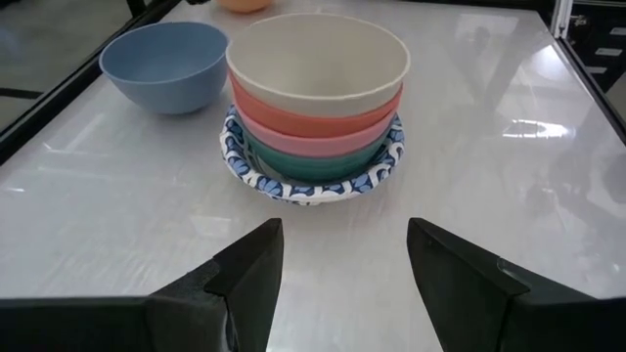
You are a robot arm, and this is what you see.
<question>Find the depth of pixel (364, 124). Answer in centimeters. Reply in plain English.</question>
<answer>24.4 centimeters or so.</answer>
<question>Find the depth of pixel (535, 201). Answer in centimeters. Reply in plain English.</question>
<answer>32.1 centimeters or so.</answer>
<question>Find the depth of pixel (71, 110). Answer in centimeters. Reply in plain English.</question>
<answer>42.2 centimeters or so.</answer>
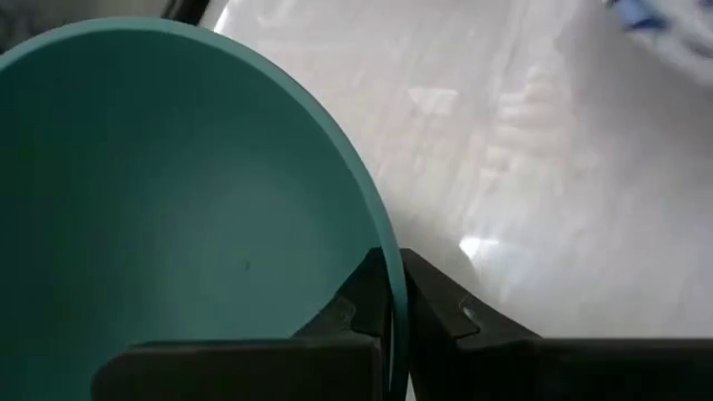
<question>Find the depth of pixel (604, 43). Answer in centimeters. Reply in plain English.</question>
<answer>16.2 centimeters or so.</answer>
<question>Find the depth of pixel (367, 304). Answer in centimeters. Reply in plain English.</question>
<answer>7.0 centimeters or so.</answer>
<question>Find the depth of pixel (549, 35). Answer in centimeters. Reply in plain English.</question>
<answer>17.4 centimeters or so.</answer>
